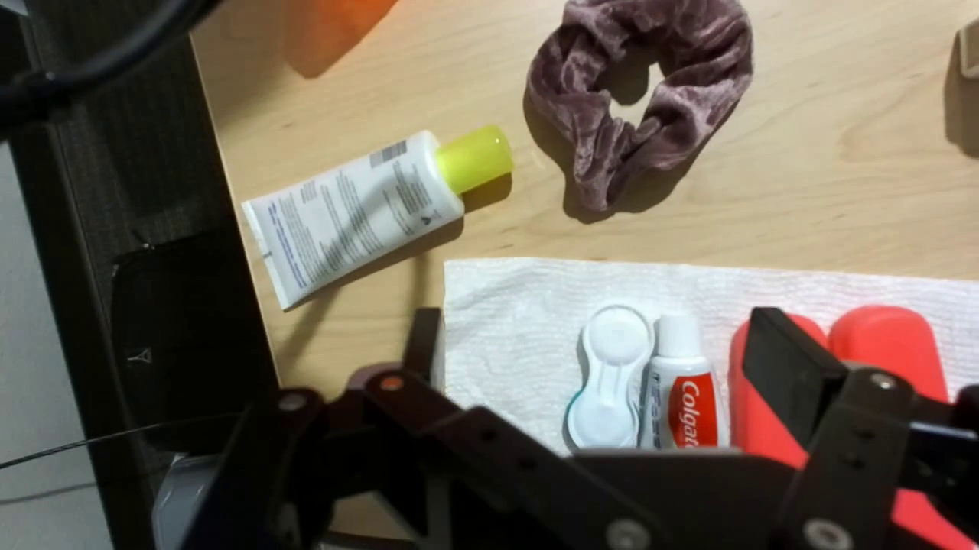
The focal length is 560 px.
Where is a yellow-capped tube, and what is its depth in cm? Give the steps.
Pixel: (359, 216)
Edges: (366, 156), (402, 246)
Apparent size = √((402 − 366)² + (246 − 156)²) = 97 px
True size ≈ 4.1 cm
Depth = focal length × true size ÷ apparent size = 560 × 4.1 ÷ 97 = 23.7 cm
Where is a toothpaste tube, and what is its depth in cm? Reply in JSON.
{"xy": [681, 404], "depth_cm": 23.2}
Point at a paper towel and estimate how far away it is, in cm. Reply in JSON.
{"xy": [509, 328], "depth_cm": 25.5}
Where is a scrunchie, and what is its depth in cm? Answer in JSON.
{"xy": [697, 108], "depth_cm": 22.1}
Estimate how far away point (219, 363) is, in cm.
83.7
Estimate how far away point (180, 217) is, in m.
1.071
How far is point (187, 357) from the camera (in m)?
0.849
